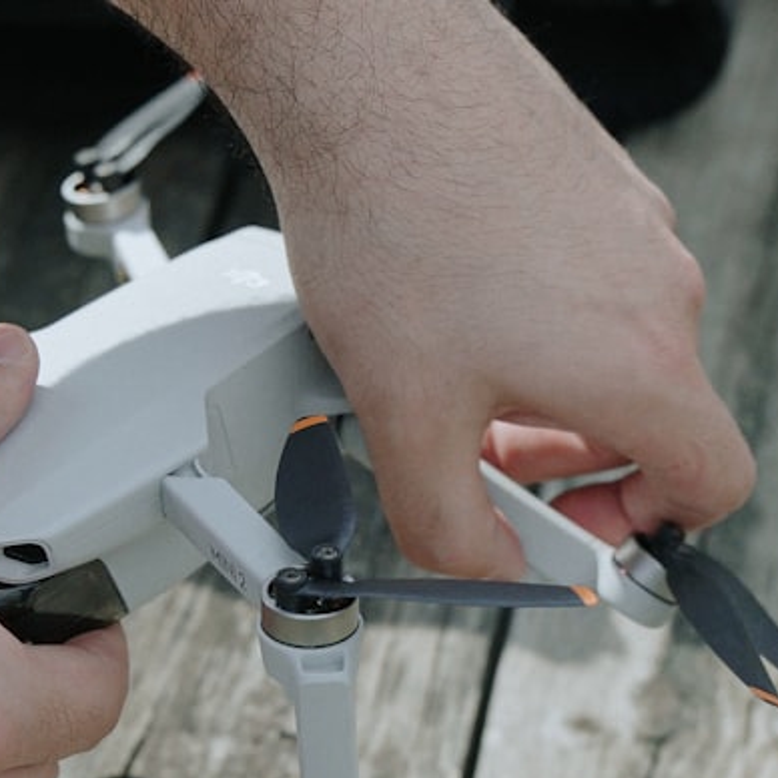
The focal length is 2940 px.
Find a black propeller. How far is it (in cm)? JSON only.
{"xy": [335, 524], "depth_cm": 47.5}
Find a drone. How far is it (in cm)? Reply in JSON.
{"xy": [165, 458], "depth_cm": 50.1}
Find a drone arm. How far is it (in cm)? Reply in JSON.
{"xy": [287, 642], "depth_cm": 47.4}
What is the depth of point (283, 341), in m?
0.522
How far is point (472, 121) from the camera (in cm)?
51.7
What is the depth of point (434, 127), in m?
0.515
